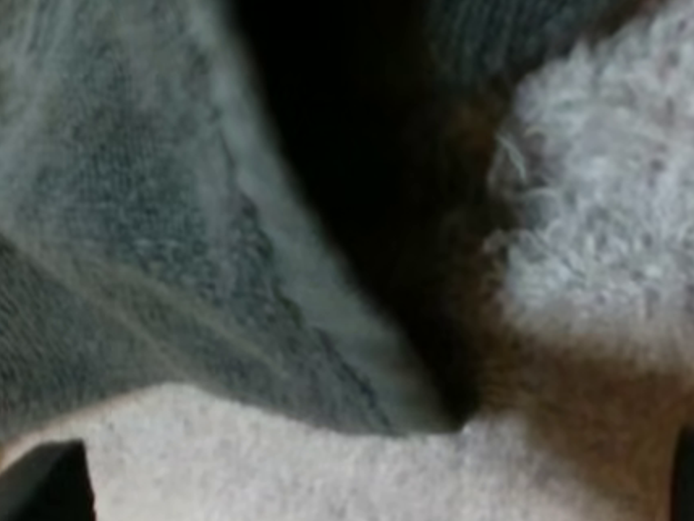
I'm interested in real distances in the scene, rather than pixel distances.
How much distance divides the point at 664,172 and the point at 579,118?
0.015m

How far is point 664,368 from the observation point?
13.6cm

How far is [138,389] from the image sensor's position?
0.763 ft

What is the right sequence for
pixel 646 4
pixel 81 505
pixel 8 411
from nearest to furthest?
pixel 81 505
pixel 646 4
pixel 8 411

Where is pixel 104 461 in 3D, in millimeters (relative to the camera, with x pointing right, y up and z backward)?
(-62, -52, -252)

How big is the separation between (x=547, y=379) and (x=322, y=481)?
2.31 inches

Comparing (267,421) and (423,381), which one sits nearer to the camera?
(423,381)

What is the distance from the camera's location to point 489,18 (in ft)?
0.453

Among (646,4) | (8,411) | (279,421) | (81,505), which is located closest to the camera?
(81,505)

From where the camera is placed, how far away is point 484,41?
5.50 inches

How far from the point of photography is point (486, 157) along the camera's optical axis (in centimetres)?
15.3

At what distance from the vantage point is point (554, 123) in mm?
144

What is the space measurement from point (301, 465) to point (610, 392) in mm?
73

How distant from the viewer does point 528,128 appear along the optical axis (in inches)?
5.80

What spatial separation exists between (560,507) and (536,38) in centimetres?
6.9

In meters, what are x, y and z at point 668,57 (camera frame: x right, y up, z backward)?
(0.042, 0.027, -0.132)

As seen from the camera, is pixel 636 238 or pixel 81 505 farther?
pixel 636 238

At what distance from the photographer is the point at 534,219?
0.489 ft

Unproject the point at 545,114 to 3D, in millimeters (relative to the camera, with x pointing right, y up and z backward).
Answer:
(29, 21, -145)

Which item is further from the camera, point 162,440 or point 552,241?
point 162,440

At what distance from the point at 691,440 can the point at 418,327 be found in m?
0.068

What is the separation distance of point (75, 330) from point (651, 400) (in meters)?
0.141

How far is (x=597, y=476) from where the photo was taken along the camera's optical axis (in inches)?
5.68
